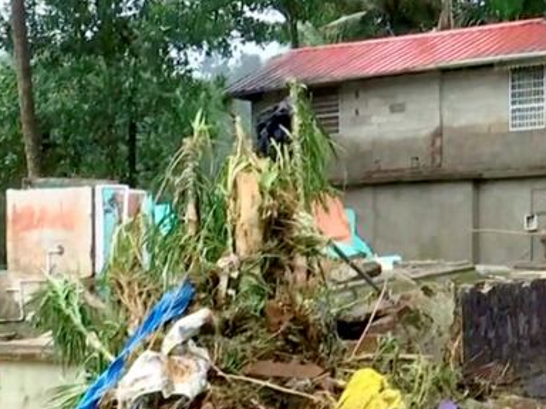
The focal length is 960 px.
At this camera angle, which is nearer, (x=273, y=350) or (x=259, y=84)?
(x=273, y=350)

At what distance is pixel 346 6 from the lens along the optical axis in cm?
2811

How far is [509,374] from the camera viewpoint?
335 inches

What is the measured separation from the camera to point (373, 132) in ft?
63.7

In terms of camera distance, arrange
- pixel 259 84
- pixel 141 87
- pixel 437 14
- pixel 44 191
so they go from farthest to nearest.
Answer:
pixel 437 14 → pixel 259 84 → pixel 141 87 → pixel 44 191

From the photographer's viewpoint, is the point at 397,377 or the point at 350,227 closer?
the point at 397,377

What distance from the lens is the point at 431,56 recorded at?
62.5ft

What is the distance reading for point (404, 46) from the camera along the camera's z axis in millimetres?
20296

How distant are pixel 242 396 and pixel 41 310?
1842 mm

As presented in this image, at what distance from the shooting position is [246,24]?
17207mm

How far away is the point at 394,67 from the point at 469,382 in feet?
38.9

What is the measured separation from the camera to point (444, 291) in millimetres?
7868

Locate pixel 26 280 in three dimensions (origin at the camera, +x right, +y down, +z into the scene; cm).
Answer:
(-222, 69, 882)

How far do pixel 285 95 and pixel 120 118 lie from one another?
3.94m

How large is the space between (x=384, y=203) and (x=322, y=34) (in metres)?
10.4

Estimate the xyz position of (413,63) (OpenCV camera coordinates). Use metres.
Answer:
(2.73, -2.76, 18.83)

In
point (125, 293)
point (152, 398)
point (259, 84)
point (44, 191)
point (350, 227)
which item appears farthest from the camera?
point (259, 84)

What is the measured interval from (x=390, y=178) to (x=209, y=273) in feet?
44.2

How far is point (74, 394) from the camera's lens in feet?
20.1

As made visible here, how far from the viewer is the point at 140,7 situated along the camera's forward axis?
17562mm

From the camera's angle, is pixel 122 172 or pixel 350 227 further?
pixel 122 172

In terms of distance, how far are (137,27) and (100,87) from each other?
1.24 meters

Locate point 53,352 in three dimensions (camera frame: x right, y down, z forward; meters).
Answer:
(-1.57, 1.07, 6.97)
